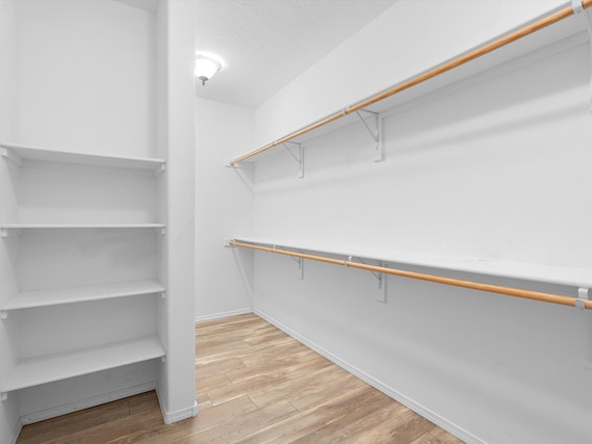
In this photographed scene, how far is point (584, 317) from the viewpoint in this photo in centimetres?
112

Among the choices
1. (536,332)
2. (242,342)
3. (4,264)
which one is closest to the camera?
(536,332)

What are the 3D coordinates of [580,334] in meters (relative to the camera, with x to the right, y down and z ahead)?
(1.08, 0.43, 1.13)

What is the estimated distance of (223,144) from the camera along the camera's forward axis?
11.9ft

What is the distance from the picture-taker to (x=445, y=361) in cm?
161

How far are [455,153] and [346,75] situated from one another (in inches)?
46.3

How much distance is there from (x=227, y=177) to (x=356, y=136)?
1896 mm

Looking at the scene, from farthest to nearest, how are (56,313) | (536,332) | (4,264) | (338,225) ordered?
(338,225), (56,313), (4,264), (536,332)

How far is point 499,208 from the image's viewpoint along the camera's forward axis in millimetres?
1381

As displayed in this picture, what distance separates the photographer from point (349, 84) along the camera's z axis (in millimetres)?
2336

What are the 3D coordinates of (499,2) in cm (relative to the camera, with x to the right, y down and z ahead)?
(96, -103, 140)

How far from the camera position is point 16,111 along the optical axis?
5.79 feet

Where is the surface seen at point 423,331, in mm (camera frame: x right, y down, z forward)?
(732, 623, 1729)

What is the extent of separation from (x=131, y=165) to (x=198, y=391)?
4.99ft

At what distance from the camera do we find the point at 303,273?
9.28 ft

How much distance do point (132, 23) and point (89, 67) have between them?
0.41 m

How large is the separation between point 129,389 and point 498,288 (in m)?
2.22

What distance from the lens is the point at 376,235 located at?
80.6 inches

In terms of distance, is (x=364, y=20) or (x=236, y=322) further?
(x=236, y=322)

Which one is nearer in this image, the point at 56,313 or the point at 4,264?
the point at 4,264

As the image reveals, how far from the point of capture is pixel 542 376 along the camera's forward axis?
1.23 meters

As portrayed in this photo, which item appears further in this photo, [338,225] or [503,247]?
[338,225]

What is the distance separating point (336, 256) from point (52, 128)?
6.54ft
